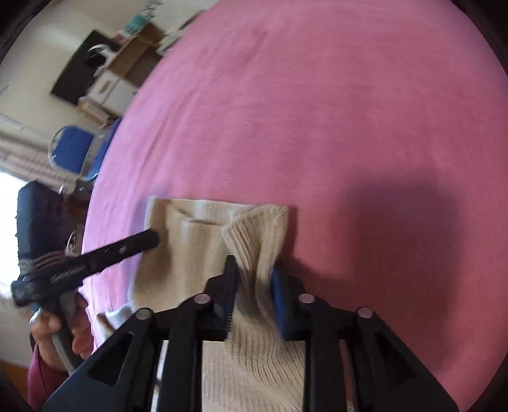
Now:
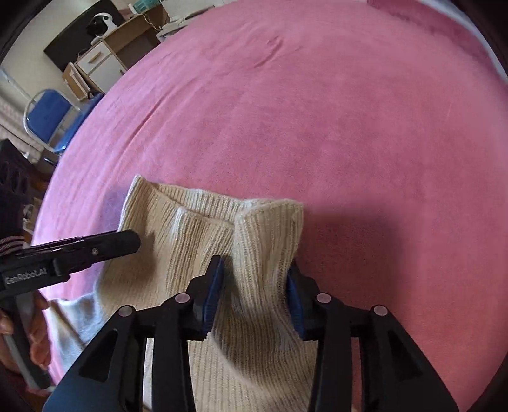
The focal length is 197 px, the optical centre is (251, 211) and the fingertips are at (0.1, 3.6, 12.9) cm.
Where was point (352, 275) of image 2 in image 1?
[349, 272]
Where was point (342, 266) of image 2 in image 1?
[338, 261]
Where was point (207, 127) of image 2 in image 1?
[206, 137]
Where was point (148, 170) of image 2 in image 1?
[163, 188]
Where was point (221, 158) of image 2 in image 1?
[221, 165]
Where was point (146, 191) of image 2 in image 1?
[160, 209]
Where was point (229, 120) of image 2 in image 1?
[224, 126]
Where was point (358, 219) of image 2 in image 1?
[353, 207]
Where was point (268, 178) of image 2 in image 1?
[262, 178]
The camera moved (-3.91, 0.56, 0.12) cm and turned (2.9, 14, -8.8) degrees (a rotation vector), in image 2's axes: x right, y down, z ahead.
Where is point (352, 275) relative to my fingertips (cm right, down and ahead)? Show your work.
In image 1: (349, 272)
Lens distortion: too large to triangulate
Depth by eye ~ 11.2 cm
Right of the camera ~ 6.6 cm
Down from the camera ~ 4.2 cm
Offset = (right, down, depth) - fingertips = (6.6, 4.2, 11.2) - (0.1, 3.6, 12.9) = (6.5, 0.6, -1.7) cm
Between the fingers? no
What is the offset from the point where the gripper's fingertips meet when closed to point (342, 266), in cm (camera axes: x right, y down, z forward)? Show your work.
In image 1: (338, 261)
Lens distortion: large, but it has little effect on this depth
Without the rotation = (338, 261) rotated by (-2.9, -14, 8.8) degrees = (277, 277)
Shift in x = 277 - 342 = -65 px
Pixels from centre = 277 - 251 = 26 px
Depth = (focal length * move right - pixels from centre * move ahead) / shift = (197 * (-3.91) - 26 * 0.12) / (-65) = (-770.27 - 3.12) / (-65) = -773.39 / (-65) = 11.9 cm
Right of the camera ~ 6.1 cm
Down from the camera ~ 3.7 cm
Offset = (right, down, depth) - fingertips = (6.1, 3.7, 11.9) - (0.1, 3.6, 12.9) = (6.0, 0.1, -1.0) cm
Between the fingers? no
